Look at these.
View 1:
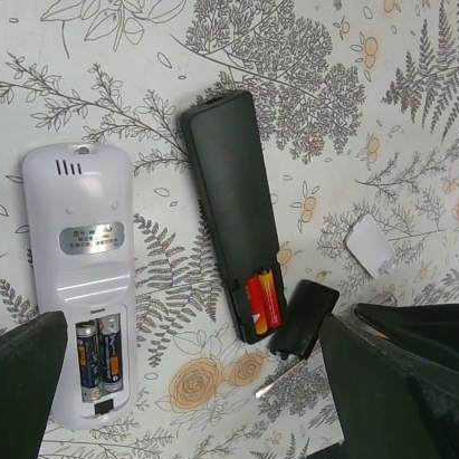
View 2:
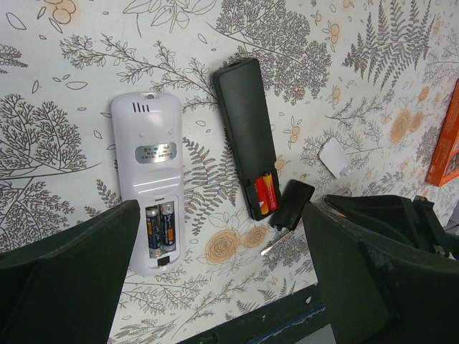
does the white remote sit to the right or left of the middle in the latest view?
left
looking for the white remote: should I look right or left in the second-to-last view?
left
